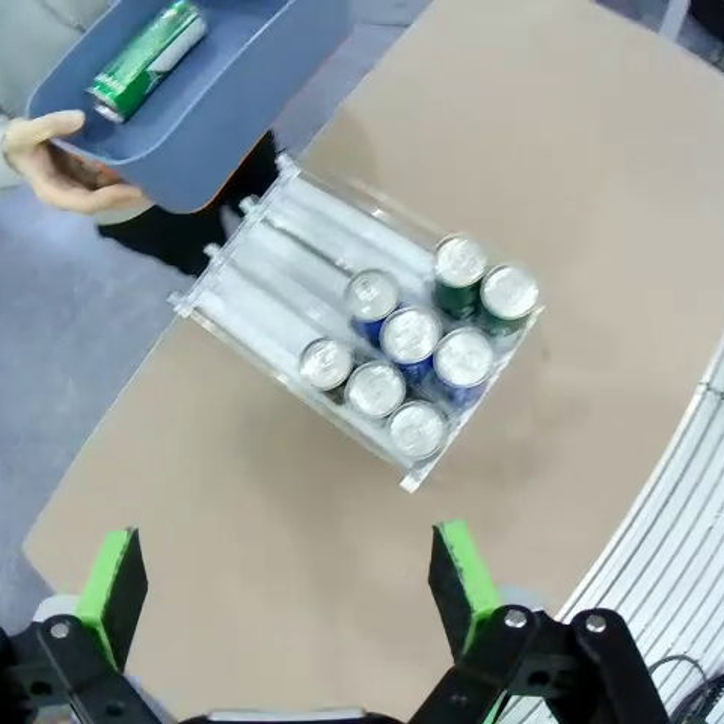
[request] If the right half of the photo were blacked out, could you still see the green can @ (121, 89)?
[reply] Yes
[request] Interpolating halfway from the green can @ (121, 89) toward the blue can @ (412, 331), is the new point to the right or left of where you started?
[reply] Right
[request] A scanner reads this picture one horizontal line at a time, beginning with the top line. Which of the blue can @ (412, 331) or the green can @ (121, 89) does it reach first?
[reply] The green can
[request] If you guide a person sharing the camera's view toward the blue bin @ (198, 127) by clock directions, with 12 straight ahead, is it closer to 3 o'clock or 9 o'clock?
[reply] 9 o'clock
